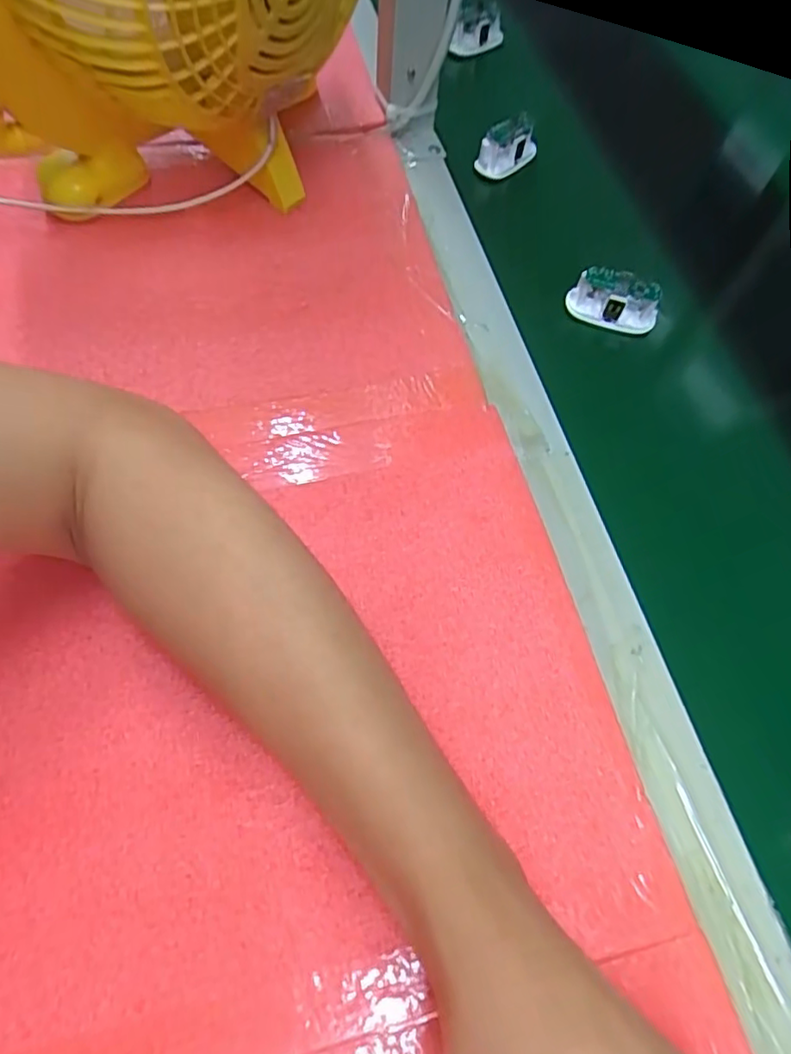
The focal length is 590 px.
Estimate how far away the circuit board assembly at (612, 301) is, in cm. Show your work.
Endpoints: (567, 291), (658, 316)
Physical size ≈ 6.2 cm
Size in the image = √((658 − 567)² + (316 − 291)²) = 94 px
Distance = focal length × physical size / size in the image = 590 × 6.2 / 94 = 38.9 cm
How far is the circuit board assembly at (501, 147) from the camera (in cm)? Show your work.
Endpoints: (473, 169), (533, 129)
Physical size ≈ 5.5 cm
Size in the image = √((533 − 473)² + (169 − 129)²) = 72 px
Distance = focal length × physical size / size in the image = 590 × 5.5 / 72 = 45.1 cm
